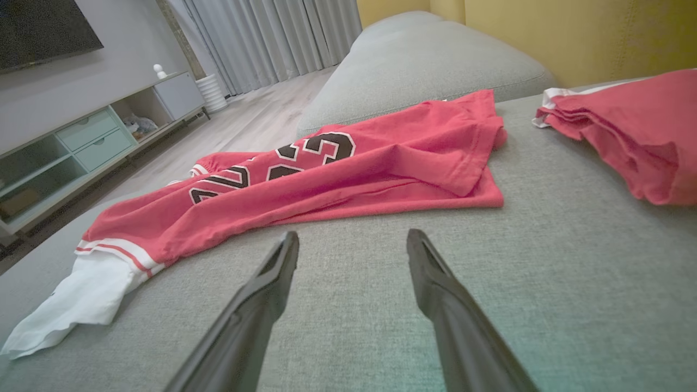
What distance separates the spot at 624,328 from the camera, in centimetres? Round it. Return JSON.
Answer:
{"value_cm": 11}
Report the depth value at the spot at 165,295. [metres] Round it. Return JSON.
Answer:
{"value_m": 0.21}
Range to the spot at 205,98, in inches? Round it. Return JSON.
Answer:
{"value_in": 113}
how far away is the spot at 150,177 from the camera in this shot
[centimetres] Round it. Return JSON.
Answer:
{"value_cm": 183}
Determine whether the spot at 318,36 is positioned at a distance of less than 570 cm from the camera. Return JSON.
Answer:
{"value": true}
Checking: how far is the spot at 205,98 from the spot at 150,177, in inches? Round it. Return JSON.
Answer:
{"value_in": 58}
